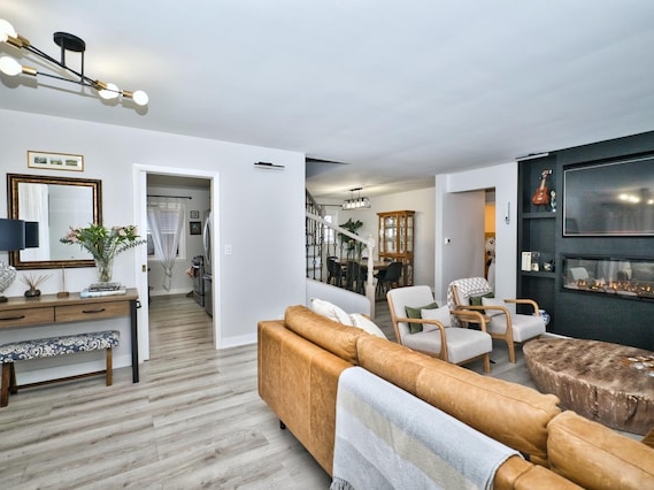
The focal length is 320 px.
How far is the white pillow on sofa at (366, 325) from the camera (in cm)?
242.8
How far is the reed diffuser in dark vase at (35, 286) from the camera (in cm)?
300.4
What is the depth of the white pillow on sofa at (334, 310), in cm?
231.6
